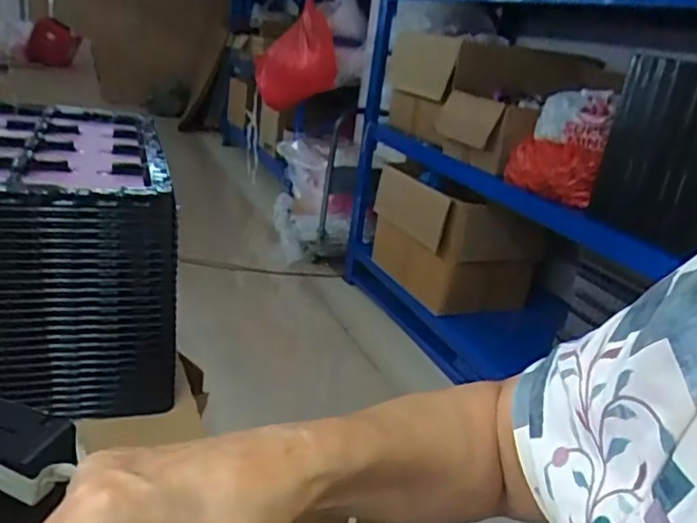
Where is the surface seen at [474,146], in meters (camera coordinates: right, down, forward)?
(0.341, -0.308, 1.696)

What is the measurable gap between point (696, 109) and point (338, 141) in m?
1.43

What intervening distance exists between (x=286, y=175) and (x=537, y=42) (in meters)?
1.25

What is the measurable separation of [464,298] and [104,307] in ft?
4.94

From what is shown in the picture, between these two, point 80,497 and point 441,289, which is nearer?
point 80,497

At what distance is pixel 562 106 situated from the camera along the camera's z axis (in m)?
1.47

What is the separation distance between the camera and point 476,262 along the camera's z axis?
1.85 metres

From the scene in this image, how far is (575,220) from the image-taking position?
147.3cm

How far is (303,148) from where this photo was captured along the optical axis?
270.9 cm

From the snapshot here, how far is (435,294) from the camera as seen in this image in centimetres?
190.2

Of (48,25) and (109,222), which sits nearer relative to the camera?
(109,222)

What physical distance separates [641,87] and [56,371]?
47.60 inches

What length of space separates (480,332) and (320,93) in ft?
4.48

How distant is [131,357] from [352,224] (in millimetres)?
2028

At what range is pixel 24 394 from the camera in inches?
19.33

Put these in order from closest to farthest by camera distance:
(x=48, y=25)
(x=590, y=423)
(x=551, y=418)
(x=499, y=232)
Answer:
(x=590, y=423)
(x=551, y=418)
(x=499, y=232)
(x=48, y=25)

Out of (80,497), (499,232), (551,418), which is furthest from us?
(499,232)

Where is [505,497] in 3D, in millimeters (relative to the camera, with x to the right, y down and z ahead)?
(101, 152, 403)

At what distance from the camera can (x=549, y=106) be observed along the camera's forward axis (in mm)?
1498

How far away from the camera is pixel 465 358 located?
72.11 inches

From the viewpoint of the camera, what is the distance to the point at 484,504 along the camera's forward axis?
39.5cm

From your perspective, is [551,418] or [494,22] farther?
[494,22]

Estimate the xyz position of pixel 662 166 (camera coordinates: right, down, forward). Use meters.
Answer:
(0.625, -0.188, 1.258)
